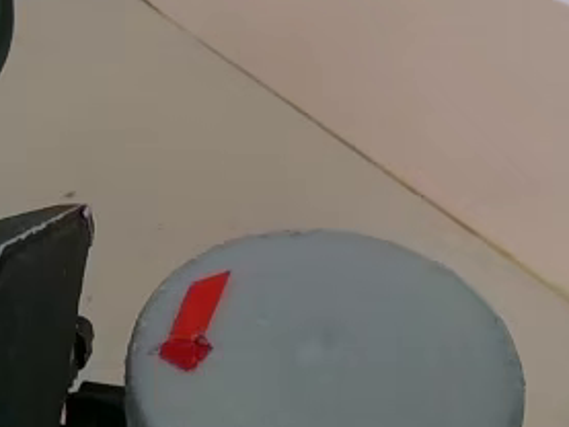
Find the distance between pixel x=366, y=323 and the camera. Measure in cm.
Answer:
Around 9.7 cm
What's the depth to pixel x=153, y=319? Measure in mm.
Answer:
Around 93 mm
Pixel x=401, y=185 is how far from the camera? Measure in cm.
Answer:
Around 45.6 cm
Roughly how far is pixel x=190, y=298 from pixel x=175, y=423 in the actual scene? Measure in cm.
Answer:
Around 2.0 cm
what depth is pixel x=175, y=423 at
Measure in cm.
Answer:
Around 8.0 cm
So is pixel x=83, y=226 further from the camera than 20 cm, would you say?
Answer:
No
